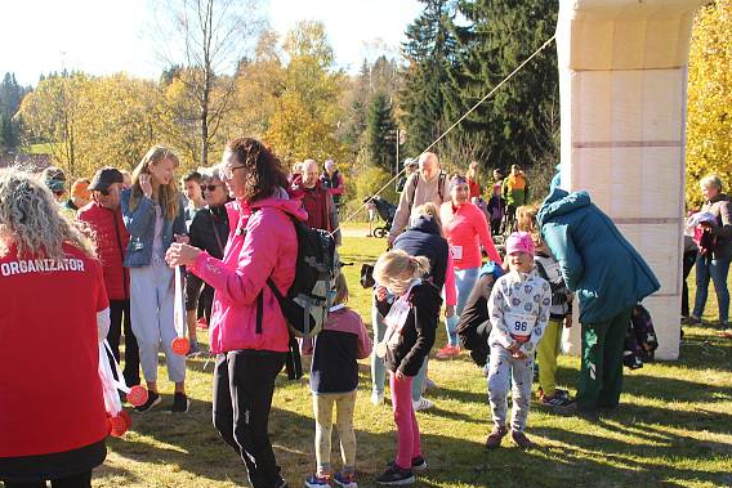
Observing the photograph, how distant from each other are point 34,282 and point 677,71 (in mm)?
7048

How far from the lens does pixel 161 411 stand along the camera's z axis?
6.51m

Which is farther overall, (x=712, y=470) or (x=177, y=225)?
(x=177, y=225)

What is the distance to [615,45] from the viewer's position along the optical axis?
25.9 ft

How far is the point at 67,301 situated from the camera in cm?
309

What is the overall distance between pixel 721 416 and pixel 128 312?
16.6 feet

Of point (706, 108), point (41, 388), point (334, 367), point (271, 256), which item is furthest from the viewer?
point (706, 108)

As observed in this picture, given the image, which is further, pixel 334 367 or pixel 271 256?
pixel 334 367

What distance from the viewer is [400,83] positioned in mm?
57413

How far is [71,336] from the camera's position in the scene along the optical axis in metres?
3.09

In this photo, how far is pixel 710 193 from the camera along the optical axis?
9.85m

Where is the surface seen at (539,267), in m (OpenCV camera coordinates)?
(1.46, 0.20, 6.59)

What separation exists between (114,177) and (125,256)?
0.66m

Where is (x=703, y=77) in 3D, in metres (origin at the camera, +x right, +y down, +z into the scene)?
(10.59, -5.22, 25.18)

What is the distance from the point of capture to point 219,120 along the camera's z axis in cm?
3458

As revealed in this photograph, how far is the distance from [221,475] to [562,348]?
462 centimetres

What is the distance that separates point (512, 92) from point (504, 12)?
13.1 feet

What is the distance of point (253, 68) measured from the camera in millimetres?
49389

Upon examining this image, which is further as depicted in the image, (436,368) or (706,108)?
(706,108)

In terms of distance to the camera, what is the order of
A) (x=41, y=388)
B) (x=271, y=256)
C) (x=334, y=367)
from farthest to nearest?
(x=334, y=367)
(x=271, y=256)
(x=41, y=388)

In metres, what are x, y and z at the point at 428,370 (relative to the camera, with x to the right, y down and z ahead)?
(0.64, 1.30, 7.85)

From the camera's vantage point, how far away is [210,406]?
6695 mm

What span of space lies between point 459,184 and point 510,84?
93.3 feet
